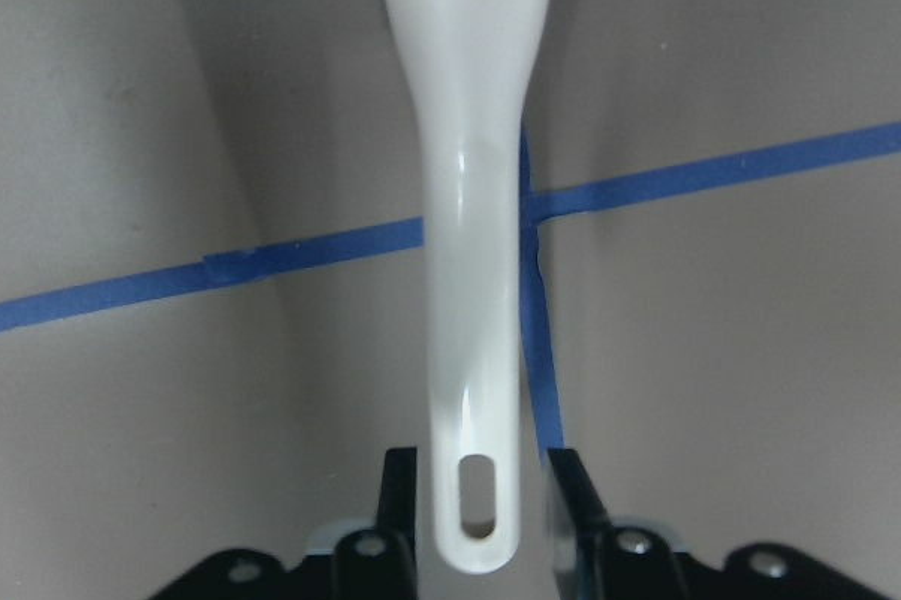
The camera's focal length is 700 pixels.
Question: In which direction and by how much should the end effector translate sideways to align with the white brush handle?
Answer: left by 0.005 m

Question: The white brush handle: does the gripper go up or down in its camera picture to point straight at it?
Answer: up

